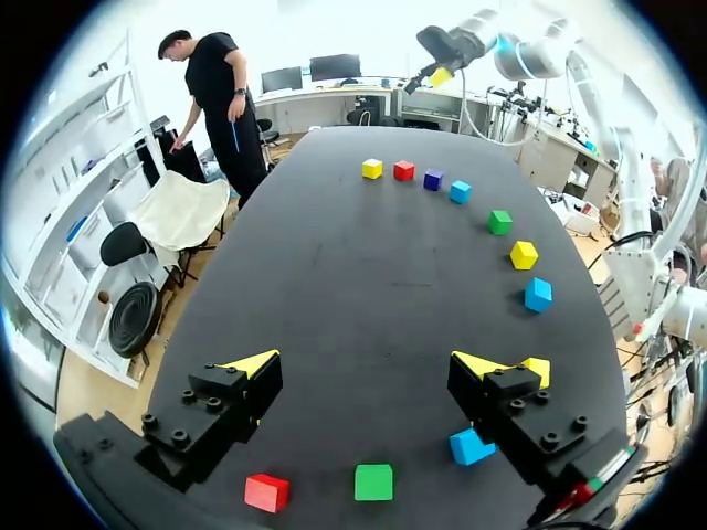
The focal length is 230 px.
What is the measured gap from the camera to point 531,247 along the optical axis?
283 millimetres

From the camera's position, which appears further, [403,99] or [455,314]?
[403,99]

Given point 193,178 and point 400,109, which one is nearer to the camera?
point 193,178

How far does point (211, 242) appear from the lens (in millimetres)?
1395

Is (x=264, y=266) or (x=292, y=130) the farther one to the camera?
(x=292, y=130)

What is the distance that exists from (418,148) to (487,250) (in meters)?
0.399

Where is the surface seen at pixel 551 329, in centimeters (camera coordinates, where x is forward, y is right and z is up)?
(22.9, 25.1, -8.0)

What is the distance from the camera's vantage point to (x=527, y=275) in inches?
11.38

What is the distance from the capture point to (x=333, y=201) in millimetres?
405

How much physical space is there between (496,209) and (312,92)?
2438 mm

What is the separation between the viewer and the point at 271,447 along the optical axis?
162 mm

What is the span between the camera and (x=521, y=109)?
1.404m

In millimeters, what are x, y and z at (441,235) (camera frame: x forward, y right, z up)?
(342, 118, 52)

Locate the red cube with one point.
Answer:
(268, 493)

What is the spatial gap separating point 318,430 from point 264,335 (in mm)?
123

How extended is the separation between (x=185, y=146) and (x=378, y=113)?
1.777 m

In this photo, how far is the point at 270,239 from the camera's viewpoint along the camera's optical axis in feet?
1.137

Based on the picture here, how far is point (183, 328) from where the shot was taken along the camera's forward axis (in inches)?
9.47
